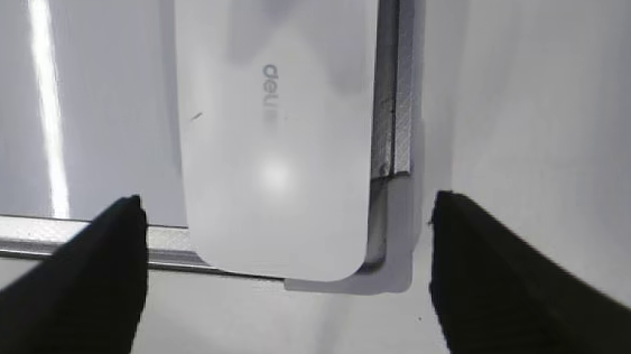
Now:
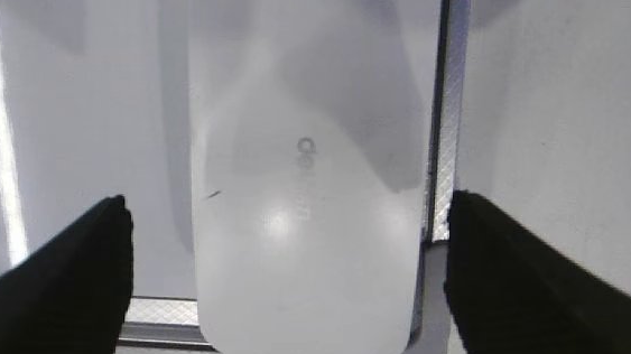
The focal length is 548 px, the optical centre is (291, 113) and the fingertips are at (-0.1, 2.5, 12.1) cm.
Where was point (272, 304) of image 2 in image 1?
[248, 215]
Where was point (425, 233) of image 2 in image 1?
[387, 166]
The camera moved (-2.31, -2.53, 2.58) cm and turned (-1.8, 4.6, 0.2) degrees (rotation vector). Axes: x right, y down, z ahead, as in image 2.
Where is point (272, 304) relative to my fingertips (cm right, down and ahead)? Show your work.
In image 1: (248, 215)
Lens distortion: small
Corrected for the turn = (248, 215) rotated by (1.8, -4.6, -0.2) degrees = (204, 198)
Parallax in y = 198 − 304 = -106 px
Pixels from centre = 198 − 113 = 85 px
Depth = (focal length × move down − pixels from centre × move ahead) ÷ parallax = (548 × (-2.53) − 85 × 2.58) ÷ (-106) = (-1386.44 − 219.3) ÷ (-106) = -1605.74 ÷ (-106) = 15.1 cm
Right of the camera = (x − centre x) × depth ÷ focal length = (272 − 291) × 15.1 ÷ 548 = -0.5 cm
Down from the camera = (y − centre y) × depth ÷ focal length = (304 − 113) × 15.1 ÷ 548 = 5.3 cm
From the fingertips = (right, down, depth) − fingertips = (-0.5, 5.3, 15.1) − (-0.1, 2.5, 12.1) = (-0.4, 2.8, 3.0) cm
Between the fingers? no
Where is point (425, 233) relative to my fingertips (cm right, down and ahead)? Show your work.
In image 1: (387, 166)
Lens distortion: small
Corrected for the turn = (387, 166) rotated by (1.8, -4.6, -0.2) degrees = (342, 148)
Parallax in y = 148 − 233 = -85 px
Pixels from centre = 148 − 113 = 35 px
Depth = (focal length × move down − pixels from centre × move ahead) ÷ parallax = (548 × (-2.53) − 35 × 2.58) ÷ (-85) = (-1386.44 − 90.3) ÷ (-85) = -1476.74 ÷ (-85) = 17.4 cm
Right of the camera = (x − centre x) × depth ÷ focal length = (425 − 291) × 17.4 ÷ 548 = 4.3 cm
Down from the camera = (y − centre y) × depth ÷ focal length = (233 − 113) × 17.4 ÷ 548 = 3.8 cm
From the fingertips = (right, down, depth) − fingertips = (4.3, 3.8, 17.4) − (-0.1, 2.5, 12.1) = (4.4, 1.3, 5.3) cm
Between the fingers? no
